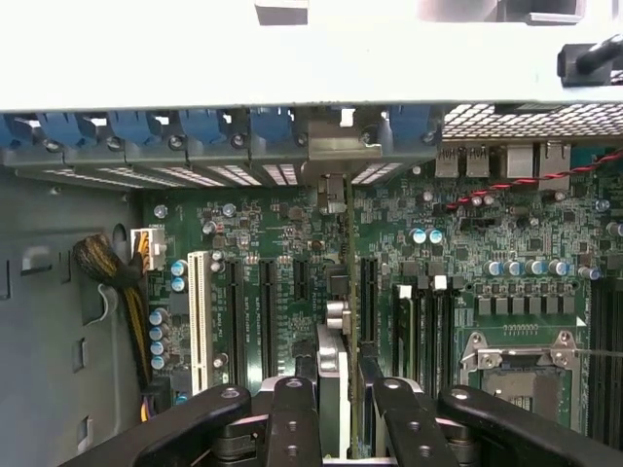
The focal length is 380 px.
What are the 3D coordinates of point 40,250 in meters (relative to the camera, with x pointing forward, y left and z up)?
(0.152, 0.108, -0.005)

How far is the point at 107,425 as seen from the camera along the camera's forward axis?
0.20 metres

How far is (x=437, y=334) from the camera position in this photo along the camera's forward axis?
235mm

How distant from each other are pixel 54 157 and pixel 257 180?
8.9 centimetres

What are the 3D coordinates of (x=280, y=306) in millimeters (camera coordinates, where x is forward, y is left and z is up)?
(235, 18, -42)

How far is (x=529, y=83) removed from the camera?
0.08 m

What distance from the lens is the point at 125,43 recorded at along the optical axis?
80mm

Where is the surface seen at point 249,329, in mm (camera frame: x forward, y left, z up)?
(235, 37, -56)

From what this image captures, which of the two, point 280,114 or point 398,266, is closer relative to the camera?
point 280,114

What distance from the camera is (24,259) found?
0.14 m

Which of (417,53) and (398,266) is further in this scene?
(398,266)

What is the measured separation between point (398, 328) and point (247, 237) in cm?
10.6

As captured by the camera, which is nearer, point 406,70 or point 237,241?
point 406,70

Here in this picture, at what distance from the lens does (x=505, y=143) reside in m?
0.20

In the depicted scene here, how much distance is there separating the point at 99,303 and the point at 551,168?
24.7 cm

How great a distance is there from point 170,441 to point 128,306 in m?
0.15

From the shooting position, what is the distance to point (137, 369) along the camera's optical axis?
230mm

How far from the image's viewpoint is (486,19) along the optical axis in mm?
242

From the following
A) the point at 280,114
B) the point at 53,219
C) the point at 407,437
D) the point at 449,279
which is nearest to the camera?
the point at 407,437

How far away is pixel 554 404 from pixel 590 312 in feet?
0.20

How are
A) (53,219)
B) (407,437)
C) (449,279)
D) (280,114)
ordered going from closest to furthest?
(407,437)
(280,114)
(53,219)
(449,279)

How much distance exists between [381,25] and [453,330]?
19.6 cm

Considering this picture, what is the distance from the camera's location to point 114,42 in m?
0.08
